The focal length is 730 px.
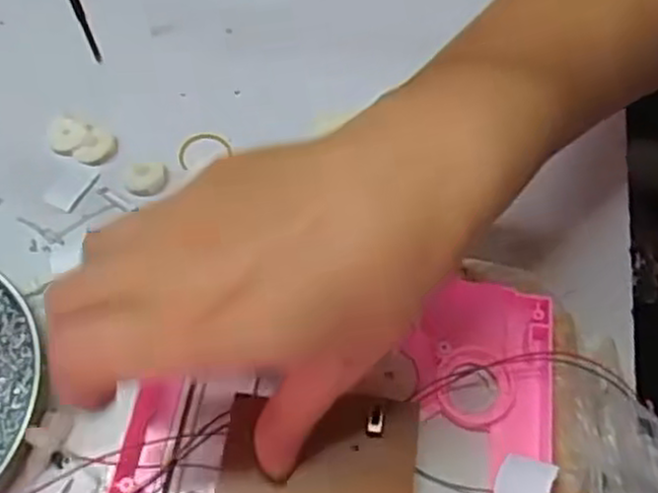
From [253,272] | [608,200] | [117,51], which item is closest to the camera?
[253,272]

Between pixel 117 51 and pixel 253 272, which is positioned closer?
pixel 253 272

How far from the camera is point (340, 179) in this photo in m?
0.220

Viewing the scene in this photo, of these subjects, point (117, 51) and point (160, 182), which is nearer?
point (160, 182)

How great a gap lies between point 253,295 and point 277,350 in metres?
0.017

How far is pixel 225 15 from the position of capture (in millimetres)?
465

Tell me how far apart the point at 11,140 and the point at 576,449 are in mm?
333

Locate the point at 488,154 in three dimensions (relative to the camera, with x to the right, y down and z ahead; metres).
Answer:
(0.049, -0.029, 0.224)

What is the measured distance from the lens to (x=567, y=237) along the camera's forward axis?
384 mm

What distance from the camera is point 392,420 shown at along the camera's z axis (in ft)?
0.950

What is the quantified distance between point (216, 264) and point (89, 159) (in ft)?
0.718

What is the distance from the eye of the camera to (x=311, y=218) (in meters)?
0.216

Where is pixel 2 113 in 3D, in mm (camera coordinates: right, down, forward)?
(-192, -79, 425)

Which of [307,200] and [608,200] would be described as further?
[608,200]

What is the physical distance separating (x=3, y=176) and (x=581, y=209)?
0.314m

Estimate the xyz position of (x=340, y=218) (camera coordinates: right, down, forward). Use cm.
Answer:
(0.3, -0.9, 21.3)

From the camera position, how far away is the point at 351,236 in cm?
21.2

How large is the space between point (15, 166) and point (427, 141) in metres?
0.271

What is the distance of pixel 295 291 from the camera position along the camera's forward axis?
21.1cm

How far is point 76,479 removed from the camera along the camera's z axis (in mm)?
320

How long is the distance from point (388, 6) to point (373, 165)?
0.946 ft

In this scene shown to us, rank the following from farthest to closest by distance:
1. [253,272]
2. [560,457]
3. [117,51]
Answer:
1. [117,51]
2. [560,457]
3. [253,272]

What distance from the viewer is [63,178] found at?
0.396 metres
